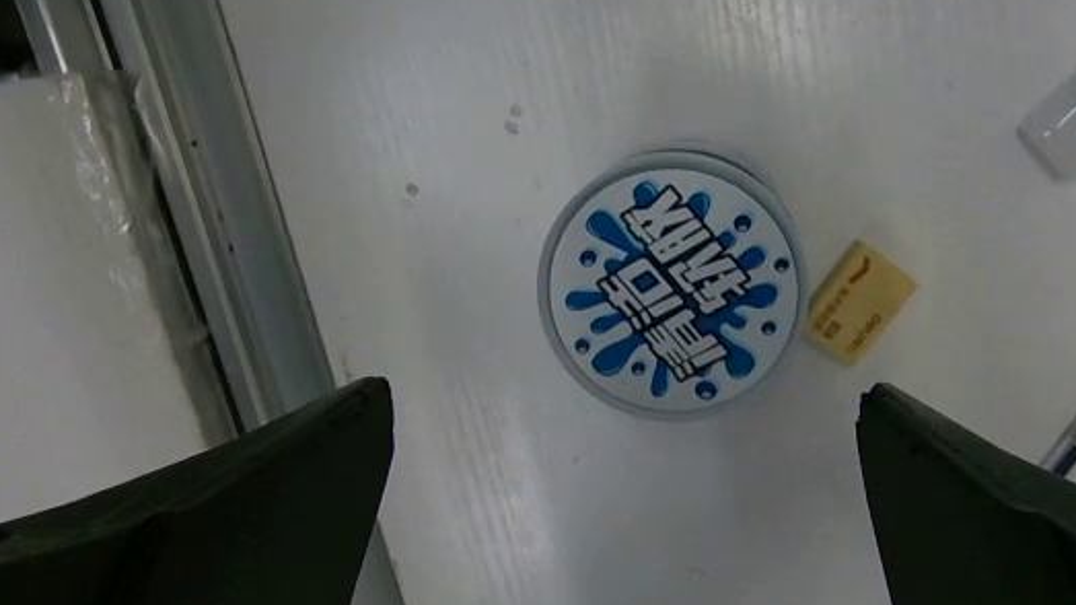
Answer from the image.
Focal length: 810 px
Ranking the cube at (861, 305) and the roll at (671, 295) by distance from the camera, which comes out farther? My answer is the cube.
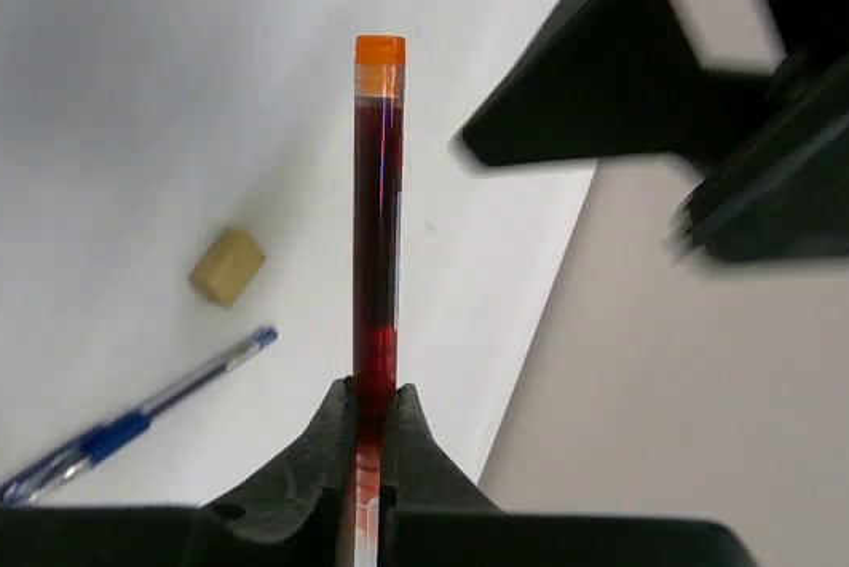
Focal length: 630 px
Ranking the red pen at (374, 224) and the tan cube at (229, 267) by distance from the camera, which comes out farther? My answer is the tan cube.
